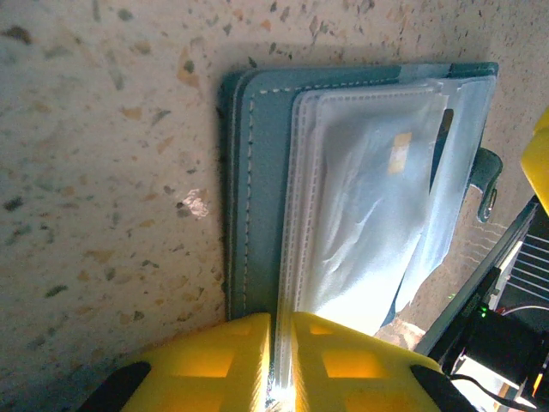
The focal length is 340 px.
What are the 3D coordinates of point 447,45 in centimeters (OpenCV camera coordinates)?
(6.3, -5.8, 12.1)

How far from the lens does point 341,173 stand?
0.252 ft

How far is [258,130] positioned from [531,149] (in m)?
0.108

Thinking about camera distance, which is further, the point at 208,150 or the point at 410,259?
the point at 410,259

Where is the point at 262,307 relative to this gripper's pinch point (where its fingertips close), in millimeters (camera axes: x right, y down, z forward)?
(-4, -8, -7)

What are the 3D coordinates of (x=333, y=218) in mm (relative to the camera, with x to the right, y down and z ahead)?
(14, 3, 81)

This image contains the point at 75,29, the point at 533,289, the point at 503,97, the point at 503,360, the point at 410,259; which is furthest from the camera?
the point at 533,289

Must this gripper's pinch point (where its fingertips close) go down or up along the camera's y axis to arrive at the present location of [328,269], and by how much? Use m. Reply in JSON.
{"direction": "up", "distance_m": 0.018}

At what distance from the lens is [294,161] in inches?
2.76

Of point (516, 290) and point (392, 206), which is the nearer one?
point (392, 206)

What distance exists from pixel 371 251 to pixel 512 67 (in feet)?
0.552

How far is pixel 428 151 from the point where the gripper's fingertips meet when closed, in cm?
6.8

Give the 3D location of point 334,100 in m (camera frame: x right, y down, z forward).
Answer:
(0.012, -0.021, 0.068)

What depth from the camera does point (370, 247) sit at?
0.322 ft

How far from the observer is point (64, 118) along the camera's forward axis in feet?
0.150

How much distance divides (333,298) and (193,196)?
5.3 centimetres

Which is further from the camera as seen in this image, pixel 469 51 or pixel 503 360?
pixel 503 360

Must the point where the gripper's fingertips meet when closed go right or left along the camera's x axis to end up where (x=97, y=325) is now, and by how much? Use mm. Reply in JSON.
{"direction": "left", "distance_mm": 33}

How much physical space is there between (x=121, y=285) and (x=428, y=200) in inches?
4.22

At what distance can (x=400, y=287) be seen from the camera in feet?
0.436

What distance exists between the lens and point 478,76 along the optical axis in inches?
5.26

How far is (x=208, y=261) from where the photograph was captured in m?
0.074

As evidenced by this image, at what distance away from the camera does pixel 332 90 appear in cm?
6.8

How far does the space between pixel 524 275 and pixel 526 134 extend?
17.65 inches

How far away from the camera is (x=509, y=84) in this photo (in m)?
0.197

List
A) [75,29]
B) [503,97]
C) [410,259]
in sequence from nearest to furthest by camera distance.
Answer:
[75,29]
[410,259]
[503,97]

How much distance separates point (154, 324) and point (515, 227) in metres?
0.523
